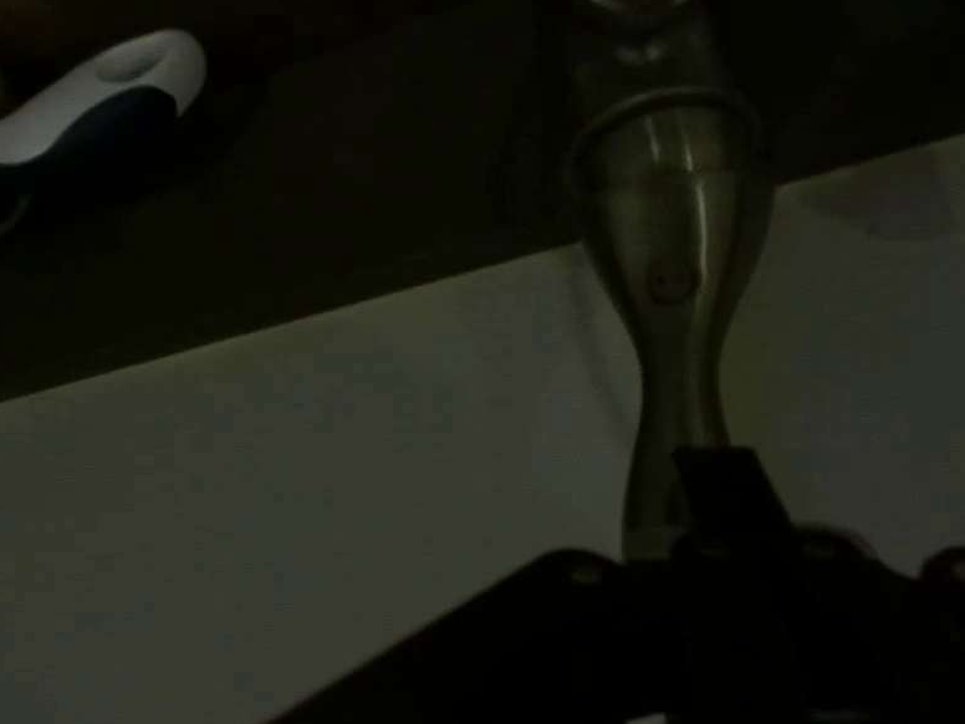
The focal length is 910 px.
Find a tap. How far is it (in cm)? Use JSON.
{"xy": [665, 169], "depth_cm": 20.8}
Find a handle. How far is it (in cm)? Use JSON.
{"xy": [107, 110], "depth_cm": 31.1}
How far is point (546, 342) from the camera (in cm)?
33.8
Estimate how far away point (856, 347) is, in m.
0.310
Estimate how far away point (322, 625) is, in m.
0.339
